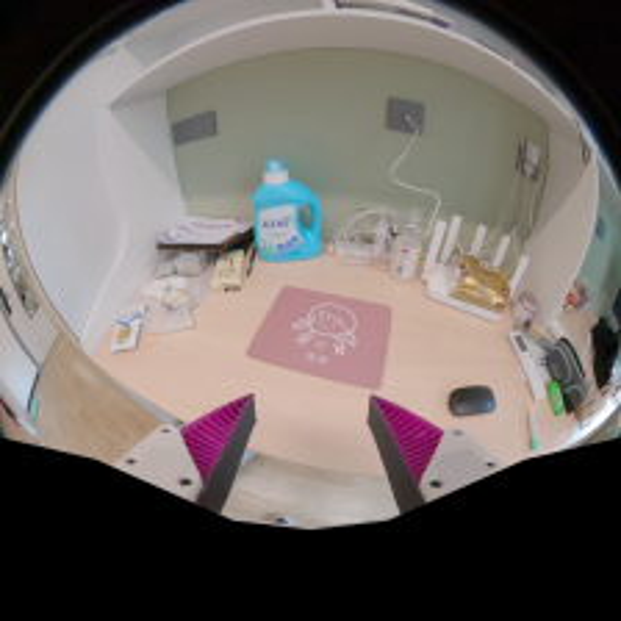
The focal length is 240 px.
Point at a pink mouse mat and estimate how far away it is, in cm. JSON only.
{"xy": [328, 336], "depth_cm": 48.2}
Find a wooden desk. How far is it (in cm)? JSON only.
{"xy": [209, 375], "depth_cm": 42.5}
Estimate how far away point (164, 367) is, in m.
0.43
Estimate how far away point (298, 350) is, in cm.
46.2
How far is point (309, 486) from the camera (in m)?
0.84
